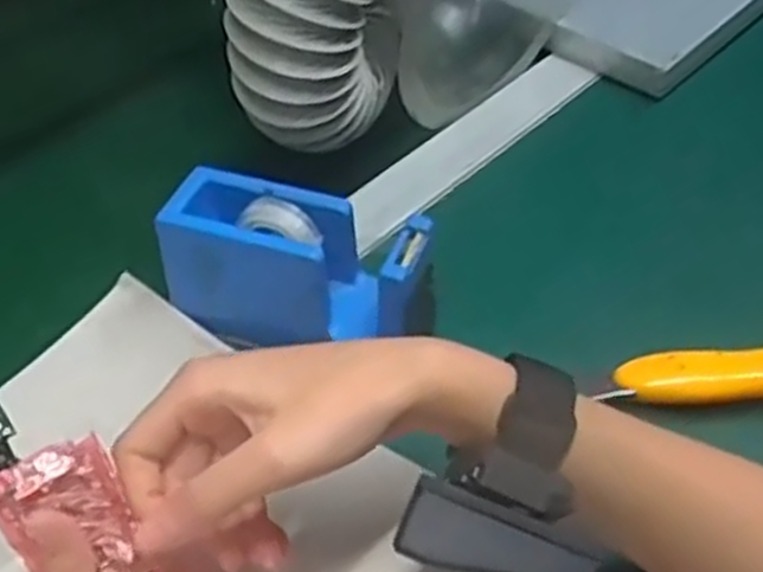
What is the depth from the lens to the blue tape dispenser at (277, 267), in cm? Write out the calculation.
Edges: (157, 242), (433, 303)
Physical size across the line of sight ≈ 14.1 cm
Size in the image = √((433 − 157)² + (303 − 242)²) = 283 px
Focal length ≈ 940 px
Distance = focal length × physical size / size in the image = 940 × 14.1 / 283 = 46.8 cm
